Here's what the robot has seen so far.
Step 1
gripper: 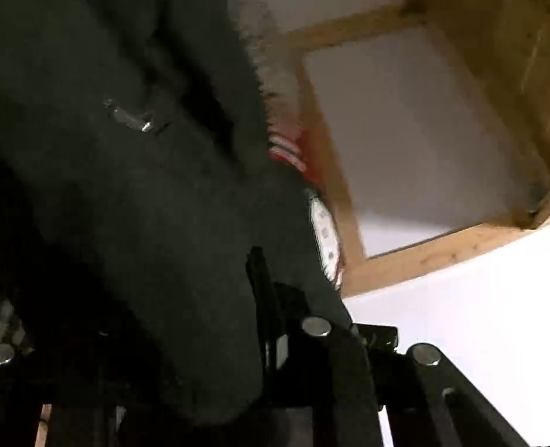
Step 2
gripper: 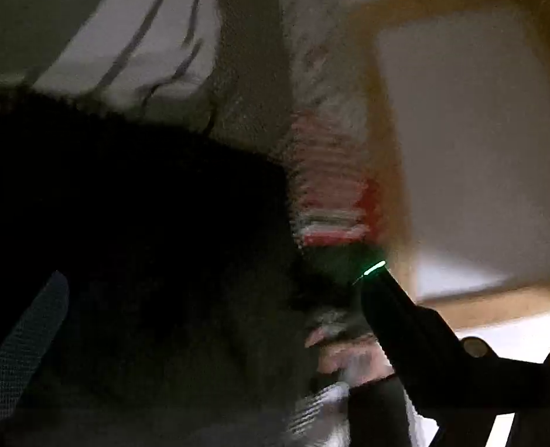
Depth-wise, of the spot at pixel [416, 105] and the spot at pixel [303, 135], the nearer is the spot at pixel [303, 135].
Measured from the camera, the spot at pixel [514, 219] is 1.0 m away.
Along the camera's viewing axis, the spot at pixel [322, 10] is 0.9 m out.
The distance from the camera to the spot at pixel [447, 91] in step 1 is 1.3 m.
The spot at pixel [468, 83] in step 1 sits 1.3 m from the camera.
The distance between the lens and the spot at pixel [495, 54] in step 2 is 1.0 m.
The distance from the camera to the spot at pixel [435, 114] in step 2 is 1.1 m.
